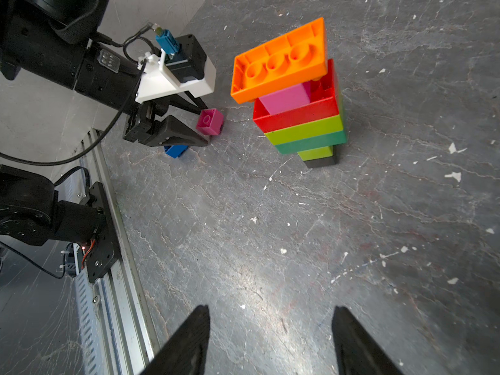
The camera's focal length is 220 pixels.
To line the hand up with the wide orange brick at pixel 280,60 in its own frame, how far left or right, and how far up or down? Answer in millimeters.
3 millimeters right and 97 millimeters up.
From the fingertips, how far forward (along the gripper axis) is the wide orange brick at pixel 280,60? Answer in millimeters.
93 millimeters.
